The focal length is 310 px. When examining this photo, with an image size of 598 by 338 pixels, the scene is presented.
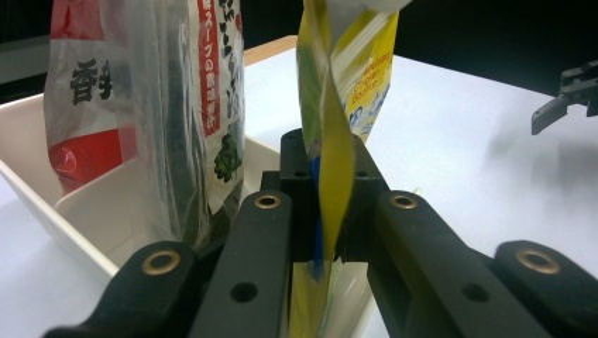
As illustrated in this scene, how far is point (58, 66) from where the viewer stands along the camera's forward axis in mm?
155

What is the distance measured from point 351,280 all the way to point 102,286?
16.5cm

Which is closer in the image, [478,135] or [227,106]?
[227,106]

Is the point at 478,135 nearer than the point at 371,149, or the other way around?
the point at 371,149

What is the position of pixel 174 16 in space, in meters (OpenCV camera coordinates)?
(-0.036, -0.044, 0.088)

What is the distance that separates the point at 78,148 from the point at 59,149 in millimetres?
11

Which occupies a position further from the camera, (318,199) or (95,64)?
(95,64)

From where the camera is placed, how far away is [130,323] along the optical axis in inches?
1.89

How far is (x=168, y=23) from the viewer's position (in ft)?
0.29

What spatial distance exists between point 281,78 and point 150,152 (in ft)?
1.31

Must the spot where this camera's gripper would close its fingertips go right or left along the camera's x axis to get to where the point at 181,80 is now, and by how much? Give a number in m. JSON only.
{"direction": "left", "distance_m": 0.041}

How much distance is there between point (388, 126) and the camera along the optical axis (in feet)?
1.27

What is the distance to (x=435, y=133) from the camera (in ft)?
1.25

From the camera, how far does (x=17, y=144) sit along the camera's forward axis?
187 mm

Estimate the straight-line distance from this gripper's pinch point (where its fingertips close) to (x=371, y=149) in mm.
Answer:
247

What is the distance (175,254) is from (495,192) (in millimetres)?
326

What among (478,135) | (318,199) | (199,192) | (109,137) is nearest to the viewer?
(318,199)

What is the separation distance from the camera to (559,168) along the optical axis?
344mm

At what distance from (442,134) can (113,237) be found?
1.189 feet

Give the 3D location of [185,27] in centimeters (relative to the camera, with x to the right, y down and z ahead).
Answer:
(-3.5, -4.3, 9.3)

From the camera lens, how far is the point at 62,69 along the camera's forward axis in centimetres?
15.9

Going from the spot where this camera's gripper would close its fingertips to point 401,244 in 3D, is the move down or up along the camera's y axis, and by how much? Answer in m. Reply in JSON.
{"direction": "down", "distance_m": 0.021}

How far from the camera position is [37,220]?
0.23 m

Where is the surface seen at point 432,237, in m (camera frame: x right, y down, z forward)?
(0.028, 0.014, 0.065)

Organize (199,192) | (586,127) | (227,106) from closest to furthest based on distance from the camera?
(199,192) → (227,106) → (586,127)

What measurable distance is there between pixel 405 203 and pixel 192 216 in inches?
2.85

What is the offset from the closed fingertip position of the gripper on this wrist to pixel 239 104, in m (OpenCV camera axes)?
(-0.035, -0.028, 0.047)
